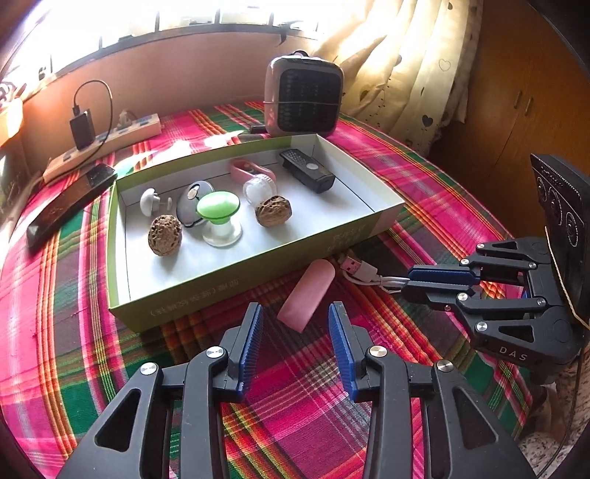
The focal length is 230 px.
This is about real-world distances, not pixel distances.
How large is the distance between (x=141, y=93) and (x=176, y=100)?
0.305 feet

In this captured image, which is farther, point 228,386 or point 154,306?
point 154,306

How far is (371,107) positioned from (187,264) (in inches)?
30.58

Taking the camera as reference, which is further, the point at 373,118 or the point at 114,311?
the point at 373,118

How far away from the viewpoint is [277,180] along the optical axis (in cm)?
23.8

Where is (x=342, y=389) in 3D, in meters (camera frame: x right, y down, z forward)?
(0.029, 0.085, 0.118)

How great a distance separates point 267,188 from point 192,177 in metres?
0.09

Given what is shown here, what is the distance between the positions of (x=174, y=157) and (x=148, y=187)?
0.09 meters

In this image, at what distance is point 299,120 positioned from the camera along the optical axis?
291mm

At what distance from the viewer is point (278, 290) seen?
0.16m

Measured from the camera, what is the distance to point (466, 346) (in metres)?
0.14

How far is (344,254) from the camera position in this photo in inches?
7.33

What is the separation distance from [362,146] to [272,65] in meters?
0.20

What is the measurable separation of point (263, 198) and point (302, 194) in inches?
1.98

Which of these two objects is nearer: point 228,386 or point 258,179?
point 228,386

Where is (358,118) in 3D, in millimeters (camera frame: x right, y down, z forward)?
(224, -463, 674)

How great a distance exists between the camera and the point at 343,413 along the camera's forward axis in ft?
0.35

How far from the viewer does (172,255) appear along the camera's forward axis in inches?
6.28

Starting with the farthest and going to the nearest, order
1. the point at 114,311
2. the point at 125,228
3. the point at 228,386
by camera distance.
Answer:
the point at 125,228, the point at 114,311, the point at 228,386

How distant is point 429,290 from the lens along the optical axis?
137mm

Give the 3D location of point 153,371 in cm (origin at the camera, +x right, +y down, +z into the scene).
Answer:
(-5.1, 4.4, 6.2)

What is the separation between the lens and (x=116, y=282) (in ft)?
0.37

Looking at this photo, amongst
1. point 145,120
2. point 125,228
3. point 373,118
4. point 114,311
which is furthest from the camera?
point 373,118
